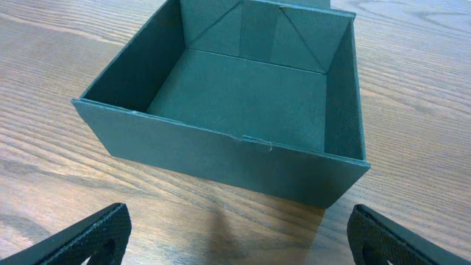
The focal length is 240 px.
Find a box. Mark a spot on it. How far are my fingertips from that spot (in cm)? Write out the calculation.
Where the fingertips would meet: pixel (235, 217), depth ≈ 9.5 cm
Box: pixel (221, 101), depth ≈ 27.2 cm
Ahead = object depth − fingertip depth = 27.2 − 9.5 = 17.7 cm
Right of the fingertips ≈ -1.7 cm
Down from the fingertips ≈ -6.9 cm
Total distance = √(ahead² + right² + down²) = √(17.7² + (-1.7)² + (-6.9)²) = 19.1 cm
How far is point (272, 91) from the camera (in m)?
0.285
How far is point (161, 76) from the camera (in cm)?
27.3
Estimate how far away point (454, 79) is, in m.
0.313
